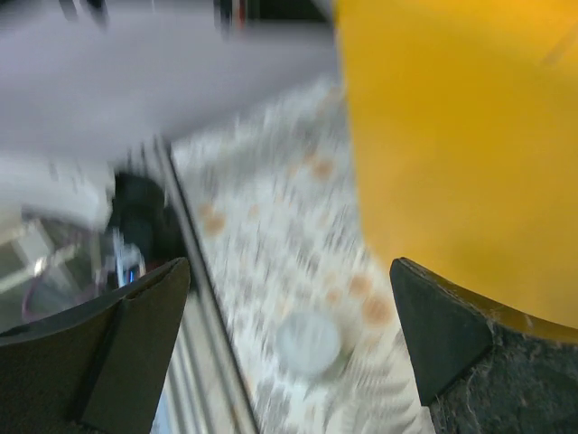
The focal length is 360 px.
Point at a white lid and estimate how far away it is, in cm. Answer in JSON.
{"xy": [308, 334], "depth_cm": 36.3}
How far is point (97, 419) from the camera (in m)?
0.08
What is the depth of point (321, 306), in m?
0.45
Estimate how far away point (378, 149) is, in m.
0.30
